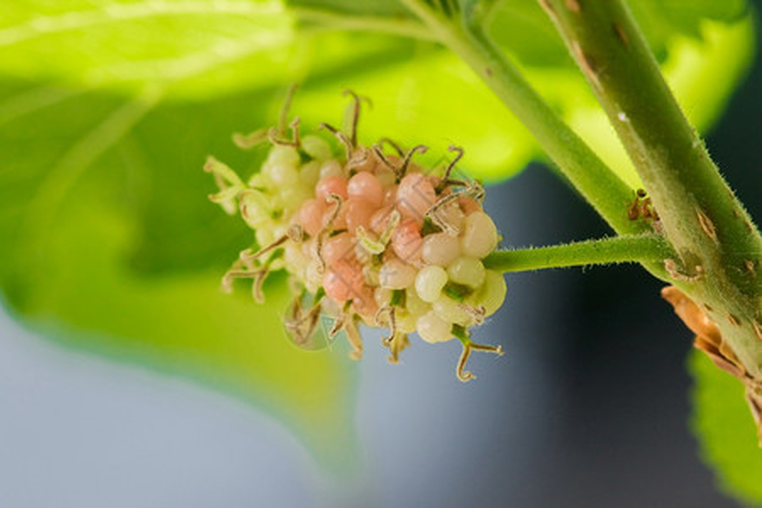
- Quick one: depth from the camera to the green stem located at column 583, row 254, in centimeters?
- Close to 8.2 cm.
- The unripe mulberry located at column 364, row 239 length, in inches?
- I make the unripe mulberry located at column 364, row 239 about 0.8 in.
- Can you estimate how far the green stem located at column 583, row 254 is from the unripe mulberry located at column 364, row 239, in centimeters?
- Straight line: 1.3 cm.
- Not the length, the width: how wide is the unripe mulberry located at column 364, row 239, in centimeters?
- roughly 1.3 cm
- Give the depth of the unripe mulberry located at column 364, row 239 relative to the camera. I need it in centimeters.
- About 8.5 cm from the camera.
